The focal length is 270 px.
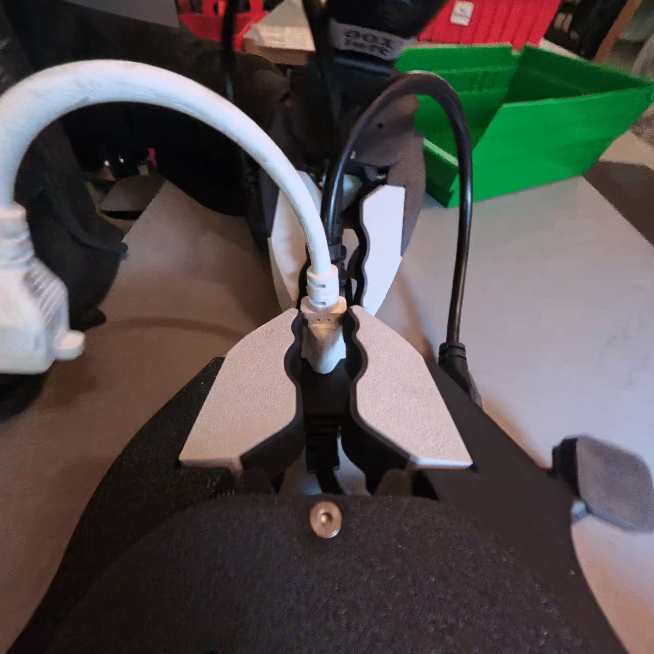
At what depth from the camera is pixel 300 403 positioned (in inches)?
3.02

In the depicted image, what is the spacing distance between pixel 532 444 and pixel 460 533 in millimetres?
168

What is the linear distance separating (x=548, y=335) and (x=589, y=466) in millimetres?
129

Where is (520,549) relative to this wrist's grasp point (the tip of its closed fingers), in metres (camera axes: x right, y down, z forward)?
(0.035, 0.048, -0.095)

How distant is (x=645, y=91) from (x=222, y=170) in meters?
0.479

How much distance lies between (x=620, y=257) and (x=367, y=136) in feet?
1.052

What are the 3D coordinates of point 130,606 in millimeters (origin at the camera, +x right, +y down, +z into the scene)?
(-29, 41, 40)

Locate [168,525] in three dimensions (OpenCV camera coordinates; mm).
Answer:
(-28, 35, 49)

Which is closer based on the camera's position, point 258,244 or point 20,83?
point 20,83

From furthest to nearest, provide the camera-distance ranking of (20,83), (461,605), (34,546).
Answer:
(34,546), (20,83), (461,605)

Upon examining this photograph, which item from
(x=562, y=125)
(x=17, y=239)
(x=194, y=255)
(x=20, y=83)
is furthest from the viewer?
(x=562, y=125)

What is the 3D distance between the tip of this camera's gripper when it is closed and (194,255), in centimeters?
17.4

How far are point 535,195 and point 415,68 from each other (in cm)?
23.7

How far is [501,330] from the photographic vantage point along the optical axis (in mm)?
224

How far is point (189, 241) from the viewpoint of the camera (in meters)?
0.264

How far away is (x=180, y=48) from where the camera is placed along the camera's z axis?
9.82 inches

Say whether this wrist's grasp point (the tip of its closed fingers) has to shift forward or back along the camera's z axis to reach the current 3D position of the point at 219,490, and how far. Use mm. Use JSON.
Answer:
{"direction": "back", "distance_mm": 86}

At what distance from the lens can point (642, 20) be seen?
3399 millimetres

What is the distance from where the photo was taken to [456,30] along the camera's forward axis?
628mm

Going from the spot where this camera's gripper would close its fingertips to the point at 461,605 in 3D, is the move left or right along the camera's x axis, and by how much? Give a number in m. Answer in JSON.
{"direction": "right", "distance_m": 0.020}

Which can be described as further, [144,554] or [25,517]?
[25,517]

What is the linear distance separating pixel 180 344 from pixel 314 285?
0.431ft

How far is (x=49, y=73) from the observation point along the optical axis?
2.38 inches

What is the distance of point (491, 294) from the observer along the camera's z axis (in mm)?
248

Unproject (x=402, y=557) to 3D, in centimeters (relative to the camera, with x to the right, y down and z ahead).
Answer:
(1.2, 3.8, 4.5)

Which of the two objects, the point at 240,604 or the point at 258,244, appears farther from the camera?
the point at 258,244

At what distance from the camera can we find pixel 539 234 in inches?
12.12
